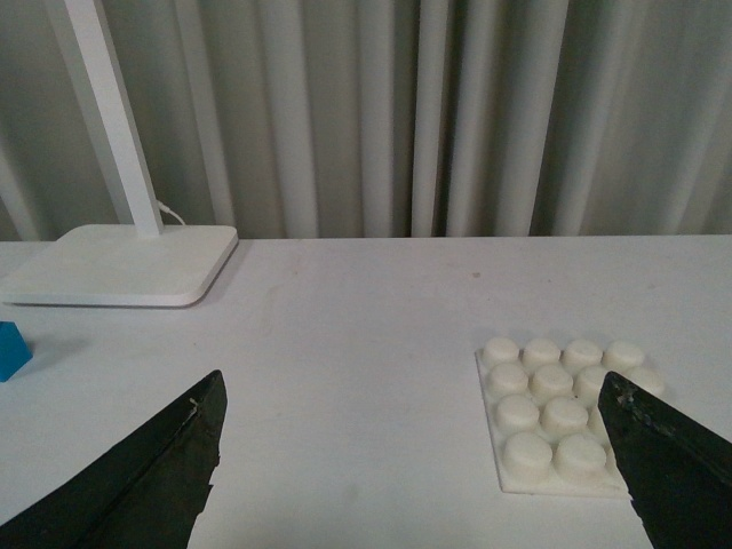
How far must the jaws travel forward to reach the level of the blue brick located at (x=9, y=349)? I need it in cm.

20.3 cm

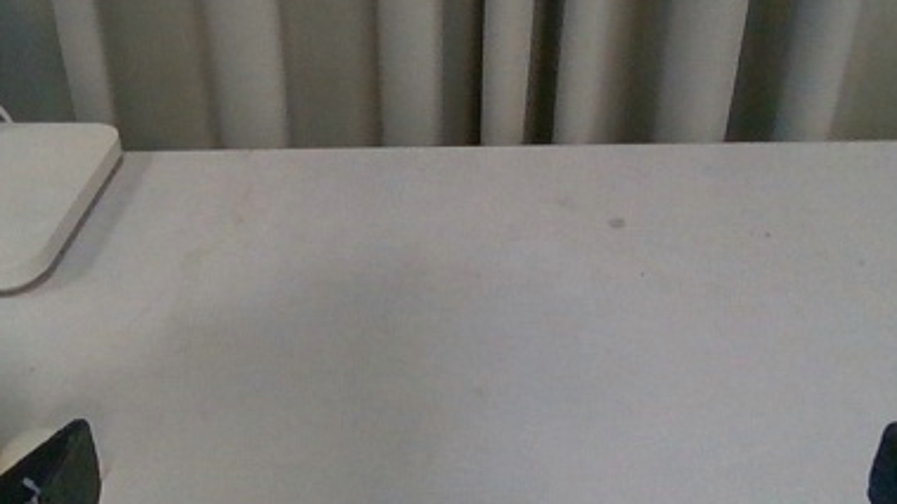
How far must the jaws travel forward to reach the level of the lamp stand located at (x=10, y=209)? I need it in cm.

33.5 cm

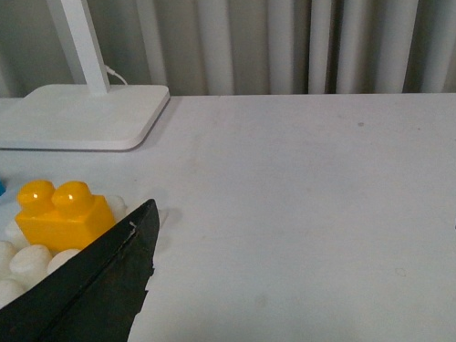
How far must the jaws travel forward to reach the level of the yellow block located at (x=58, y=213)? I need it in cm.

12.1 cm

